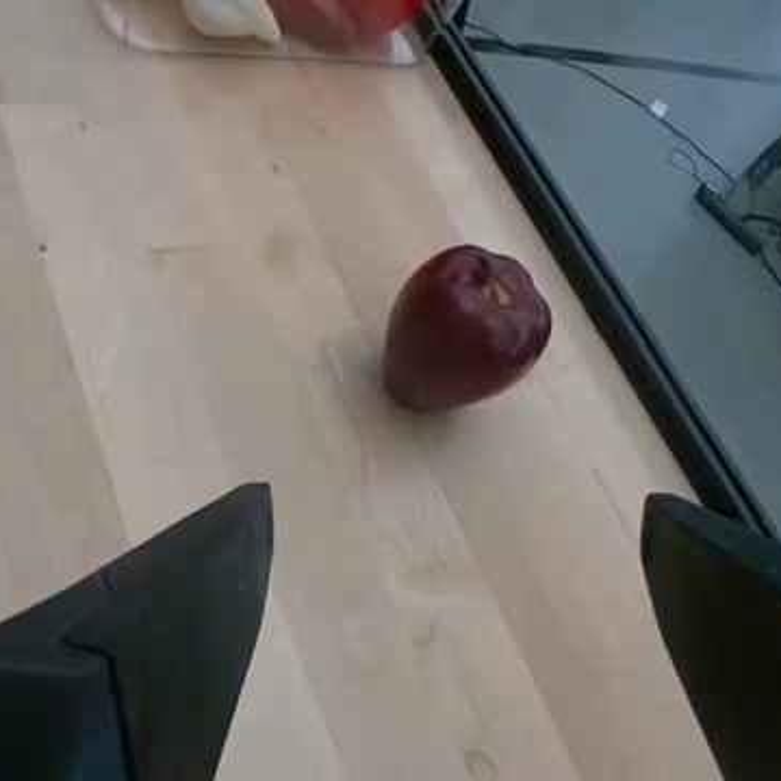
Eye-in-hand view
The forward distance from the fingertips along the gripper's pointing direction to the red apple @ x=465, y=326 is 0.194 metres.
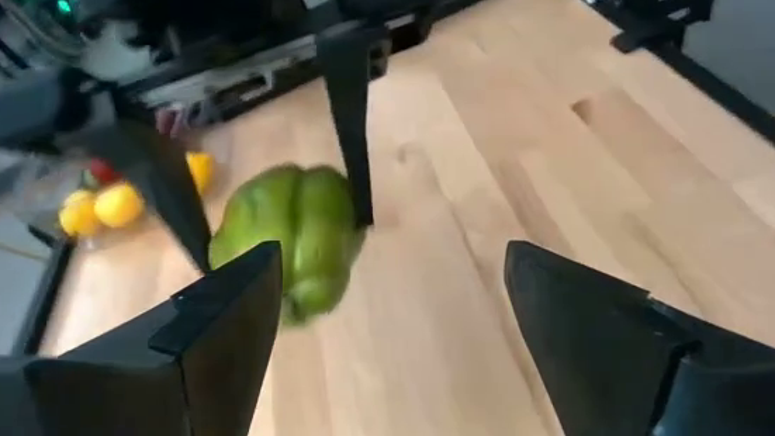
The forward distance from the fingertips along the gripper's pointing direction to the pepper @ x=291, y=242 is 0.048 metres.
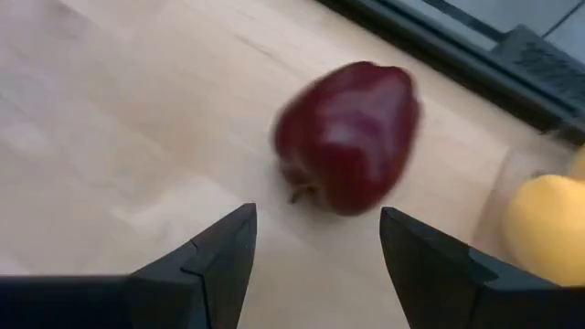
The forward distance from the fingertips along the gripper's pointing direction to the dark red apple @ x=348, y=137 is 0.030 metres.
